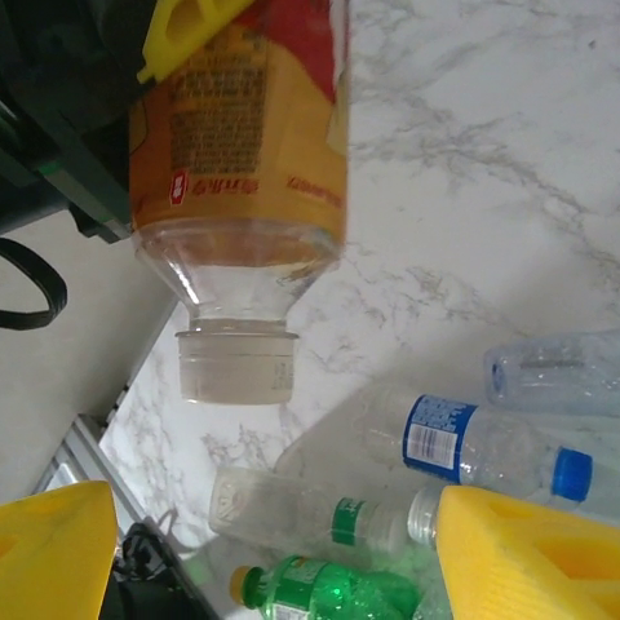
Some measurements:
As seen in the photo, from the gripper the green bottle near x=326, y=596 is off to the right.
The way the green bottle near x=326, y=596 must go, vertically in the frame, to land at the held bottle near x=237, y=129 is up.
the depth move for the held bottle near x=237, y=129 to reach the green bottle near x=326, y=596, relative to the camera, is farther
